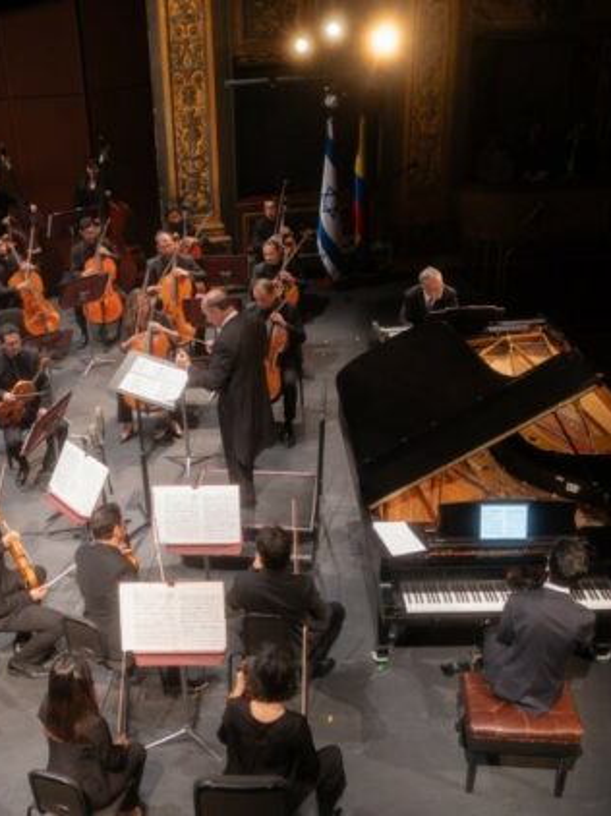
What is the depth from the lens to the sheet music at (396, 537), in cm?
527.9
